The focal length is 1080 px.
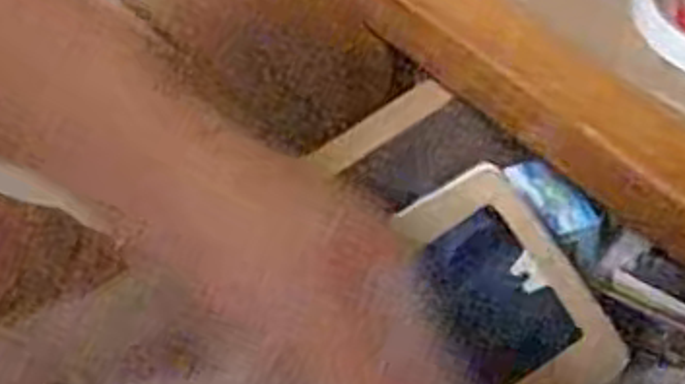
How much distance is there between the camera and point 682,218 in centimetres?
38.9

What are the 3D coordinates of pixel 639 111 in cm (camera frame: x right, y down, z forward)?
(11.6, -3.2, 41.4)

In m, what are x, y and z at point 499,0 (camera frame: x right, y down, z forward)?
(0.067, -0.082, 0.462)

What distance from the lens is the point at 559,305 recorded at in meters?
0.47

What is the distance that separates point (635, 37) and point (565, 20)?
0.03 metres

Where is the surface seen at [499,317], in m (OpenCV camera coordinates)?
(0.069, 0.055, 0.471)

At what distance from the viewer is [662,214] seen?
39.5 centimetres

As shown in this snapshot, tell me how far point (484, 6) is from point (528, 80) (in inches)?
1.85

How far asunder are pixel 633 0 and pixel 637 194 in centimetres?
9.0

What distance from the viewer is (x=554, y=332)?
18.54 inches

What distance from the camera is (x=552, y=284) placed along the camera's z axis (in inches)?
18.44

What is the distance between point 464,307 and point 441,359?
26 mm

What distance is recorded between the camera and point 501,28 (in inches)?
17.75

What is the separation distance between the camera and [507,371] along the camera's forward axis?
0.47 meters

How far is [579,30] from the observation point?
44.6 centimetres

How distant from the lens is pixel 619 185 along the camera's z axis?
40.8 cm

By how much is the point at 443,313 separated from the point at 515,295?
33mm
